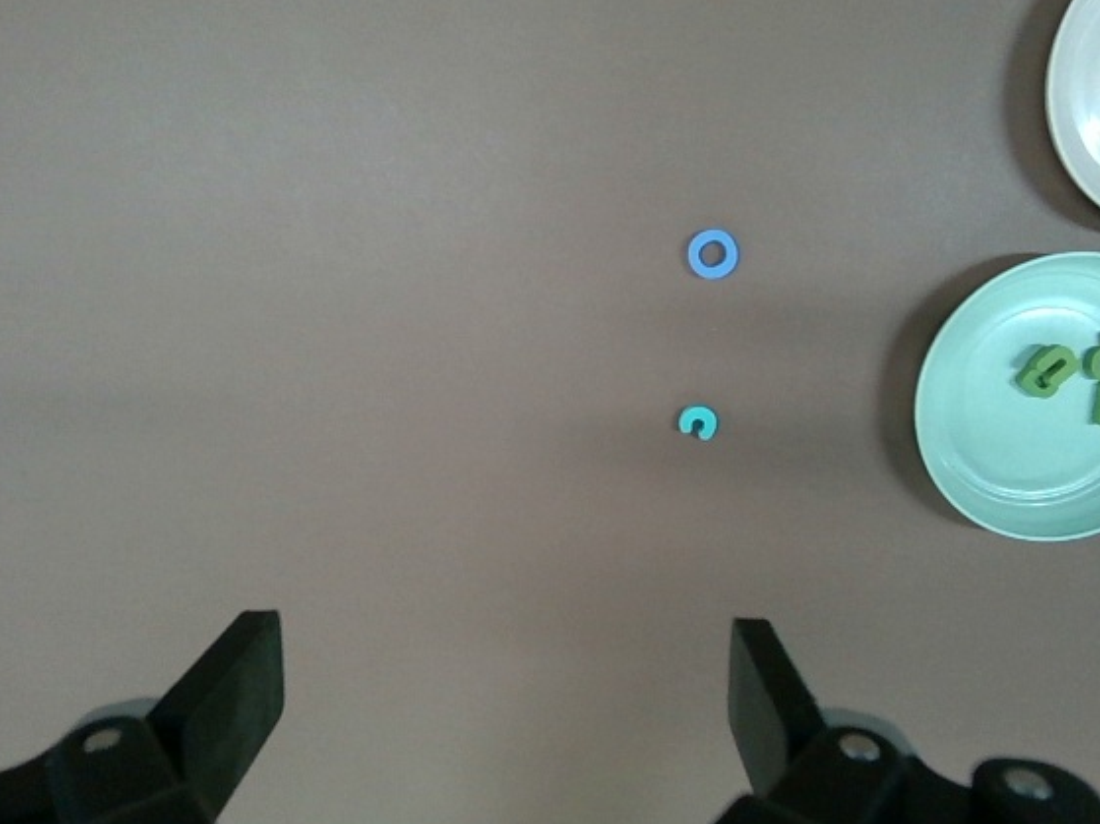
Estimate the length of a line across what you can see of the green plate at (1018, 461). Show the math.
Physical size: about 19.6 cm
Edge pixels: (1046, 256), (1046, 539)
Size in the image = 539 - 256 = 283 px
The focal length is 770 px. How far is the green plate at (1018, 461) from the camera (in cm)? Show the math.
Distance from the camera = focal length * physical size / size in the image = 770 * 19.6 / 283 = 53.3 cm
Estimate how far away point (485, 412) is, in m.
0.535
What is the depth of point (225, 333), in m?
0.527
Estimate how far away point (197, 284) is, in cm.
52.1
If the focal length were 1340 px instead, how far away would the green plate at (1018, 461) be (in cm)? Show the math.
Distance from the camera = focal length * physical size / size in the image = 1340 * 19.6 / 283 = 92.8 cm
